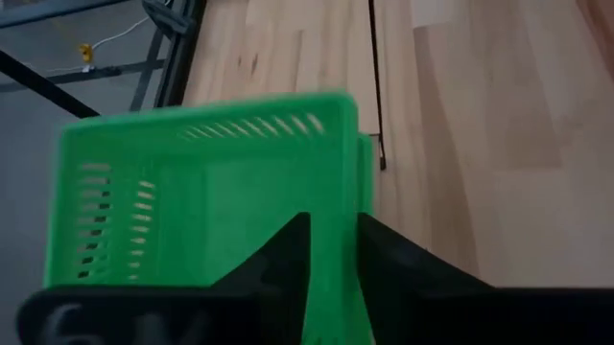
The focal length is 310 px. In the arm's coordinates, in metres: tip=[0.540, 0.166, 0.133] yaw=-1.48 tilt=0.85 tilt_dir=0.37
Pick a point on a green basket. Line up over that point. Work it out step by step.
Green basket: pixel (186, 180)
Where the gripper would land: (378, 279)
Error right in the picture ≈ -0.090 m
Error up in the picture ≈ 0.042 m
Picture right, in the arm's axes = (cos(yaw), sin(yaw)) = (cos(-1.48), sin(-1.48)) = (0.091, -0.996)
Picture up, in the arm's axes = (-sin(yaw), cos(yaw)) = (0.996, 0.091)
Move = error right * picture right + error up * picture up = -0.090 * (0.091, -0.996) + 0.042 * (0.996, 0.091) = (0.034, 0.093) m
New position = tip + move = (0.540, 0.166) + (0.034, 0.093) = (0.574, 0.259) m
Length of the move = sqrt(0.034^2 + 0.093^2) = 0.099 m
Lined up to begin with (within 0.02 m)? 0.099 >= 0.02, so no
